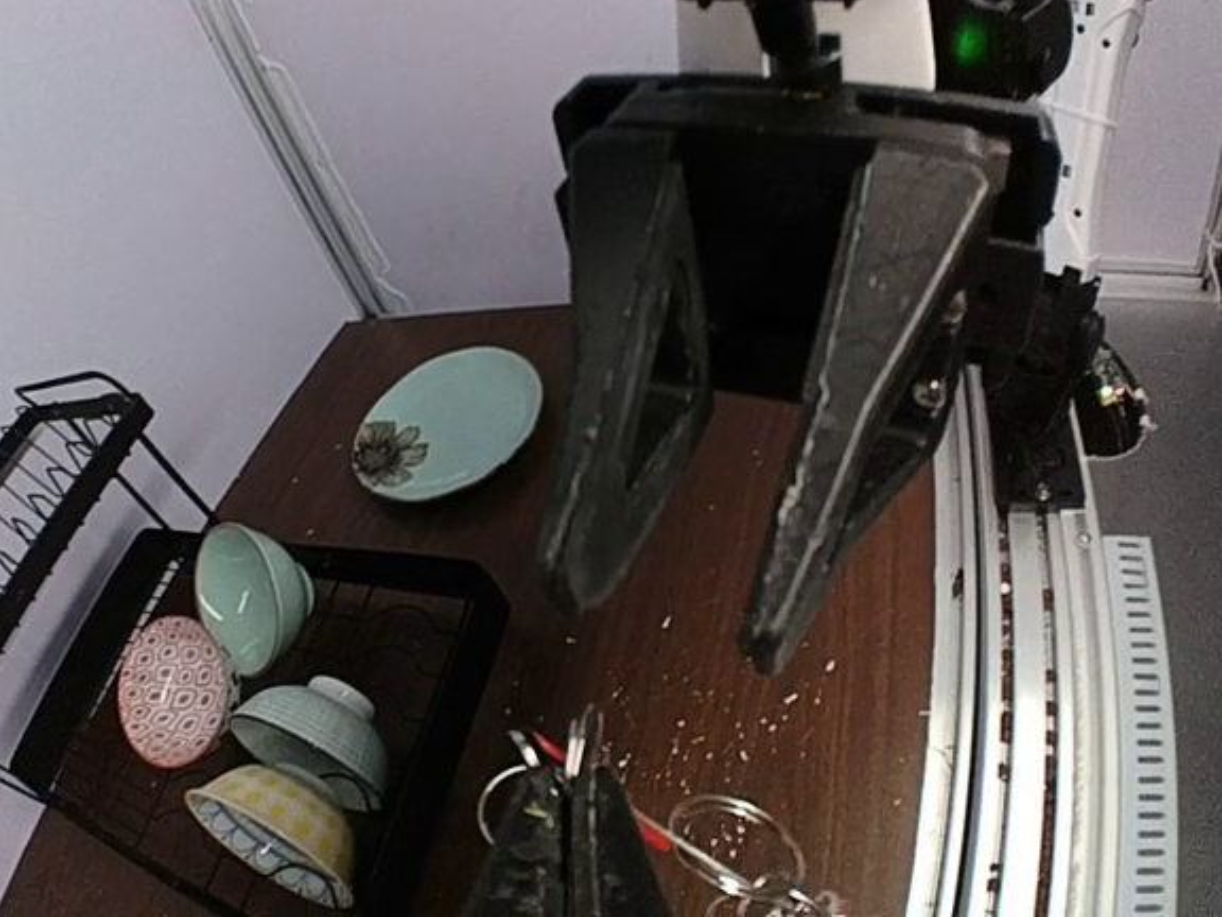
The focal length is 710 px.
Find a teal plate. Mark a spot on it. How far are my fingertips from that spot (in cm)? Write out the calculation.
Where the fingertips would meet: pixel (570, 793), depth: about 9.3 cm
Teal plate: pixel (461, 412), depth: about 68.9 cm
Ahead = object depth - fingertip depth = 68.9 - 9.3 = 59.6 cm
Right of the fingertips: about -10.0 cm
Down from the fingertips: about -6.7 cm
Total distance = sqrt(ahead^2 + right^2 + down^2) = sqrt(59.6^2 + (-10.0)^2 + (-6.7)^2) = 60.8 cm
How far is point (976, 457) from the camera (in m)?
0.481
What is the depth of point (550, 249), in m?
0.807
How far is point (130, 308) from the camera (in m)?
0.624
